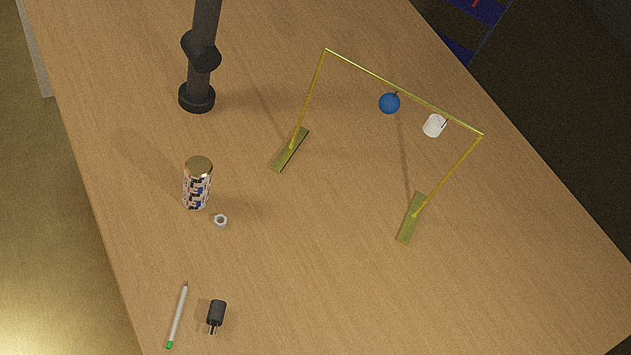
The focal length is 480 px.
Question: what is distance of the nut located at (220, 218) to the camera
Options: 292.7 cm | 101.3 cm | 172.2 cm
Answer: 101.3 cm

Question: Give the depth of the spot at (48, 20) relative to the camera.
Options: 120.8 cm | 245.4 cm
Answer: 120.8 cm

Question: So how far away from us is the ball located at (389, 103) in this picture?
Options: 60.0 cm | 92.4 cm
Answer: 92.4 cm

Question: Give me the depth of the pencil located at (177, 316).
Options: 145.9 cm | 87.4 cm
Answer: 87.4 cm

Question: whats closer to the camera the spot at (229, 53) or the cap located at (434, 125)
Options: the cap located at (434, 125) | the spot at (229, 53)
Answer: the cap located at (434, 125)

